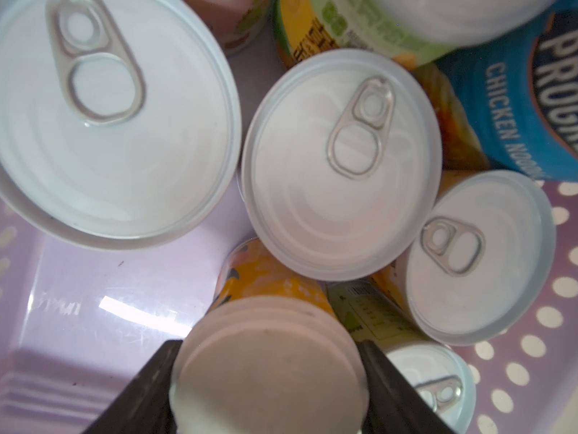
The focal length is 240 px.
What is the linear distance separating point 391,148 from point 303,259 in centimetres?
4.9

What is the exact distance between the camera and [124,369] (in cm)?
14.6

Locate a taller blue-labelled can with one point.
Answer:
(539, 112)

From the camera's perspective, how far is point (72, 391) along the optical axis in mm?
141

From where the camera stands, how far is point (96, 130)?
0.068 metres

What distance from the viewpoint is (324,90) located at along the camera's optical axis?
8.1 centimetres

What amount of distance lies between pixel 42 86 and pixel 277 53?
0.094 meters

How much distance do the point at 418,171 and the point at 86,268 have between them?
17.1cm

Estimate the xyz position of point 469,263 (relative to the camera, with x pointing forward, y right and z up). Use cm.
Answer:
(11.1, 7.8, -1.9)

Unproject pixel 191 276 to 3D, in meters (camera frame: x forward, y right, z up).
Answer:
(0.144, -0.060, -0.034)

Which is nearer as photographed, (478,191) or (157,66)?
(157,66)

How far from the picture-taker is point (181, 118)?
7.2 centimetres

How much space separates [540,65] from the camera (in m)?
0.075

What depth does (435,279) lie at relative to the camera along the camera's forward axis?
11.0 centimetres

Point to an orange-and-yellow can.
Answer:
[268, 330]

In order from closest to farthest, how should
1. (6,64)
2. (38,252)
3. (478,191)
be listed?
(6,64) → (478,191) → (38,252)

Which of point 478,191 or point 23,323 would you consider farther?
point 23,323

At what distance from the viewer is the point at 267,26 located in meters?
0.118

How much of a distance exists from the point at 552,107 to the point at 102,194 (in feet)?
0.451
